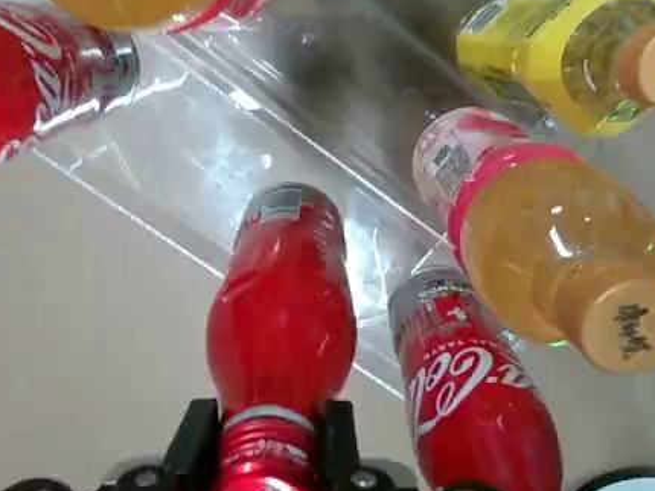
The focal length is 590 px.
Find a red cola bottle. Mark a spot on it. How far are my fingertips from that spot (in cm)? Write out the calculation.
Where the fingertips would meet: pixel (272, 430), depth ≈ 15.6 cm
Red cola bottle: pixel (282, 320), depth ≈ 16.1 cm
Ahead = object depth - fingertip depth = 16.1 - 15.6 = 0.5 cm
Right of the fingertips ≈ 0.2 cm
Down from the fingertips ≈ -2.8 cm
Distance = √(ahead² + right² + down²) = √(0.5² + 0.2² + (-2.8)²) = 2.9 cm
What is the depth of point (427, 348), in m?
0.25
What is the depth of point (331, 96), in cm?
42.8
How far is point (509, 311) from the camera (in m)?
0.20
